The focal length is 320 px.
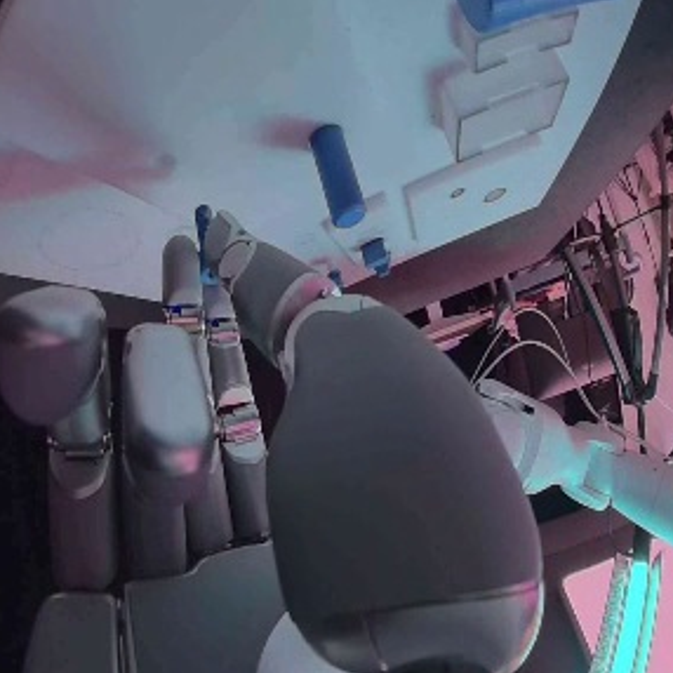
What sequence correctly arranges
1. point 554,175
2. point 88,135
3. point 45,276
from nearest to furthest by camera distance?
point 88,135 < point 45,276 < point 554,175

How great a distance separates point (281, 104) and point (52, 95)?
9.7cm

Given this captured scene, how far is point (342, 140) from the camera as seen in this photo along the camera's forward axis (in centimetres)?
14.4

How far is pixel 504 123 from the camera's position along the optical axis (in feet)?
0.528

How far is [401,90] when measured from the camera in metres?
0.145

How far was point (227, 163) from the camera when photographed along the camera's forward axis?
15.3cm

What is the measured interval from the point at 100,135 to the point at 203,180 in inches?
2.46

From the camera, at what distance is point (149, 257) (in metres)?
0.203

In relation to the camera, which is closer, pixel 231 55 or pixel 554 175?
pixel 231 55

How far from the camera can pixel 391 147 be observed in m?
0.186

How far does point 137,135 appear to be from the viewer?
11.0 centimetres

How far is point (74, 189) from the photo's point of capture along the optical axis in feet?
0.395

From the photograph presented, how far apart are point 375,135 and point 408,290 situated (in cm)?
39.6

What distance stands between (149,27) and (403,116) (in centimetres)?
13.3

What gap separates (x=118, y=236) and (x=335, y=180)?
0.142 metres

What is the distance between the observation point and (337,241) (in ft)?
0.910

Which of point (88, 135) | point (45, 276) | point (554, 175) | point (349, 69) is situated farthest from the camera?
point (554, 175)

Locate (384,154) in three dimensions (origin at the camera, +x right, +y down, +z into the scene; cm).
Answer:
(3.3, -9.2, 19.0)

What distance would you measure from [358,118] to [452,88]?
0.172ft

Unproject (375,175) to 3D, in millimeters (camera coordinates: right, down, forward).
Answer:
(28, -89, 209)

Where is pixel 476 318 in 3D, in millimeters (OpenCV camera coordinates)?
(758, -80, 1642)

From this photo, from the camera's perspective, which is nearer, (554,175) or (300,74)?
(300,74)

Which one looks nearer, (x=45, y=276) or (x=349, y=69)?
(x=349, y=69)
